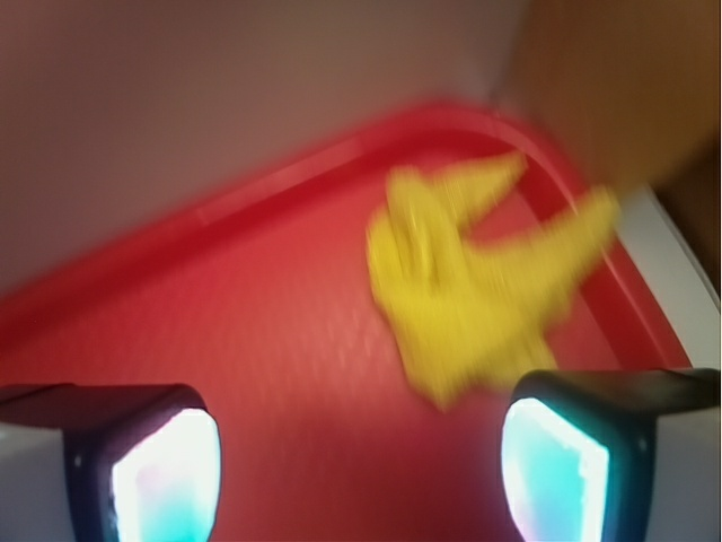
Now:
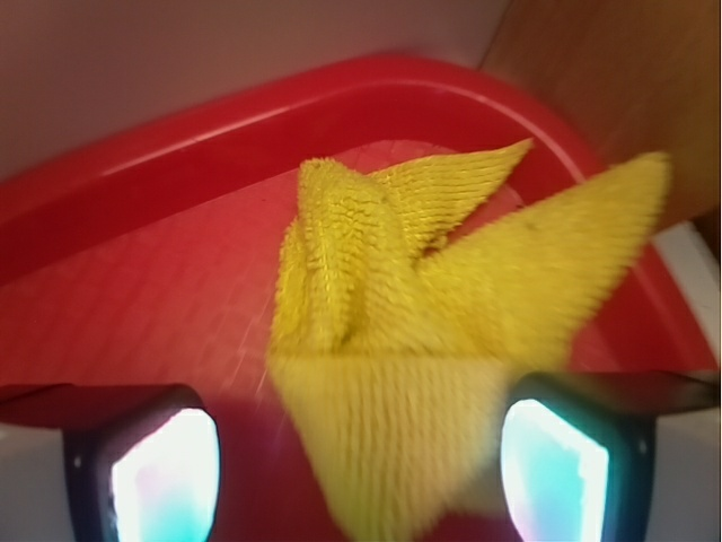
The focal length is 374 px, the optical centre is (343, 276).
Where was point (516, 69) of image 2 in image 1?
[522, 107]
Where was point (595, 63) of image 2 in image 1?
[569, 108]
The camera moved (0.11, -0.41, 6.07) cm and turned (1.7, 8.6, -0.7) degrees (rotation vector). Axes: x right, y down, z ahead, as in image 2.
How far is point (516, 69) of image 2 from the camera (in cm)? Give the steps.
Match in image 1: (522, 107)
Lens distortion: too large to triangulate
Depth by eye ≈ 11.3 cm
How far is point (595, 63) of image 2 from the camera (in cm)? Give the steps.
Match in image 1: (569, 108)
Lens distortion: too large to triangulate
Depth by eye ≈ 9.0 cm
